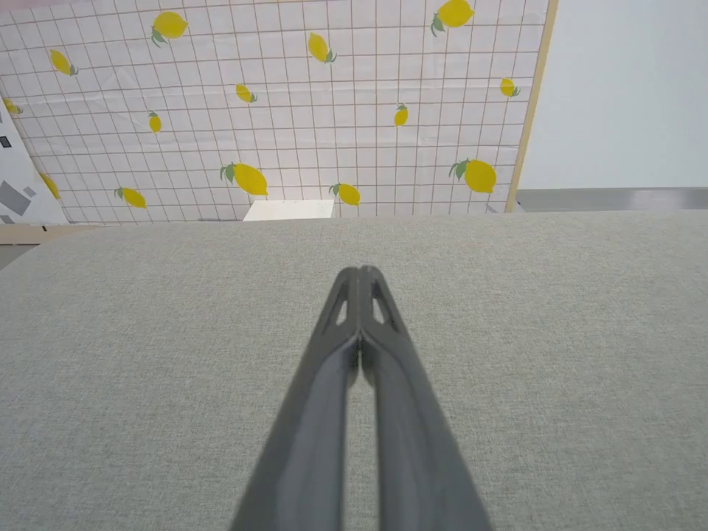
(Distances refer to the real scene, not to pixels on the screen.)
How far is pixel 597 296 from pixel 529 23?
2.110 ft

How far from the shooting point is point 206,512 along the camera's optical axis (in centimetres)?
19.4

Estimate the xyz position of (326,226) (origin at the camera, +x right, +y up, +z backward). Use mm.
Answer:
(-32, 46, -423)

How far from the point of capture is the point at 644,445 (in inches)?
8.24

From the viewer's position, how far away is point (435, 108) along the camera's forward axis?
78.9 cm

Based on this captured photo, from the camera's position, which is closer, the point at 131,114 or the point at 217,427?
the point at 217,427

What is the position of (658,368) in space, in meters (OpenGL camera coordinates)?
(0.211, -0.072, -0.251)

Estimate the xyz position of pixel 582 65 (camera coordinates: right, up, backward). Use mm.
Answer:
(560, 491, -868)

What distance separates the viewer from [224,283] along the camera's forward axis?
34.2cm

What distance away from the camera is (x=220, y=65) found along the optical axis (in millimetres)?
749

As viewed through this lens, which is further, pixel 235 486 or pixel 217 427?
pixel 217 427

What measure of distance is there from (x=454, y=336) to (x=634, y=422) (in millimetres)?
118

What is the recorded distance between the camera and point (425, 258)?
1.177 ft

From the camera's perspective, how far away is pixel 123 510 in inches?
7.64

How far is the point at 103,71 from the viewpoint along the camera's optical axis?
758 millimetres

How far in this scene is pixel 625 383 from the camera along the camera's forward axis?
24.2cm

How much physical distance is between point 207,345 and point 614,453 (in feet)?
0.906

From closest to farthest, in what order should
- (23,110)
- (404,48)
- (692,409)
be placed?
(692,409) → (404,48) → (23,110)

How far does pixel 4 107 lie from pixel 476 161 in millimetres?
1130

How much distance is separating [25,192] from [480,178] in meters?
1.210

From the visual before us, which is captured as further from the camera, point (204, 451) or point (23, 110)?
point (23, 110)

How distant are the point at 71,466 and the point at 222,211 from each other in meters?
0.823

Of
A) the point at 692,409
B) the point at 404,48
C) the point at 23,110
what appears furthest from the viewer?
the point at 23,110
